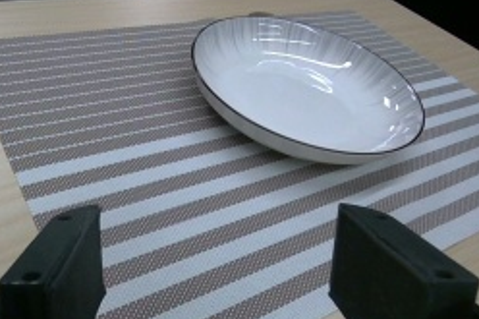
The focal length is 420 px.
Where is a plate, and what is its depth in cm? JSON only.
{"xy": [296, 86], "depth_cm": 35.7}
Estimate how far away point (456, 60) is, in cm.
47.6
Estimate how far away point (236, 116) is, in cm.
26.8
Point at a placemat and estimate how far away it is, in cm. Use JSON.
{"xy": [219, 207], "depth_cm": 25.3}
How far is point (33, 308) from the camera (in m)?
0.069
